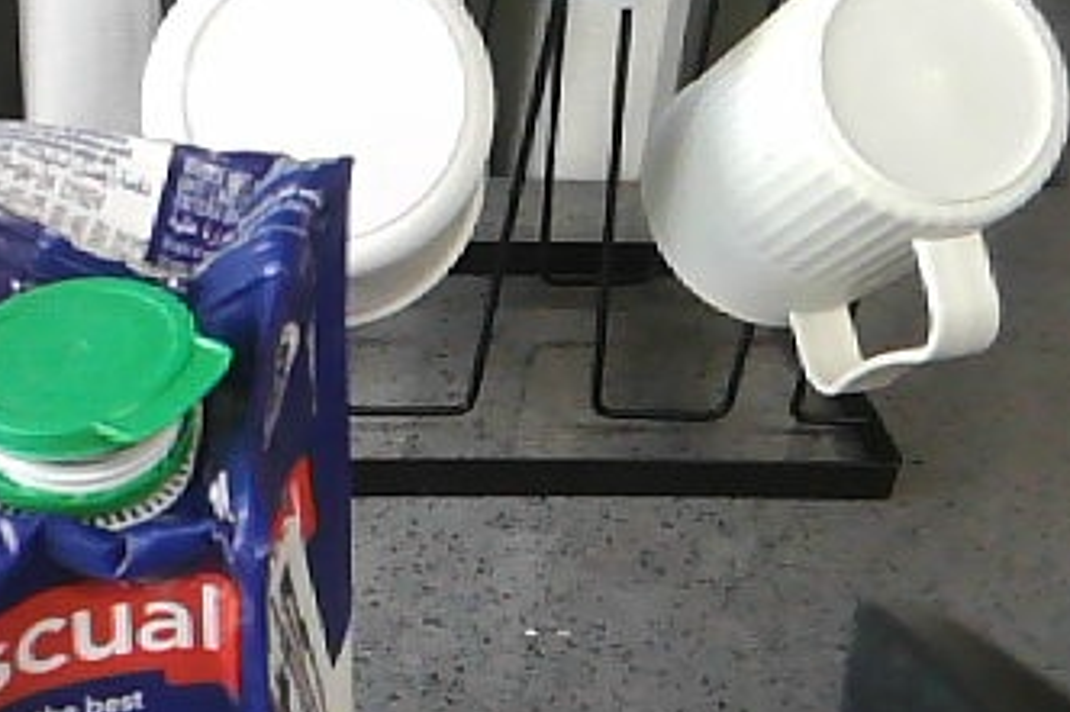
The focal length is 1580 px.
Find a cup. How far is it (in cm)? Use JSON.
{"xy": [887, 114], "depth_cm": 38.4}
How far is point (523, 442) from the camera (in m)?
0.491
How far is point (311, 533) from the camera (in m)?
0.215
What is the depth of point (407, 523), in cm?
46.1
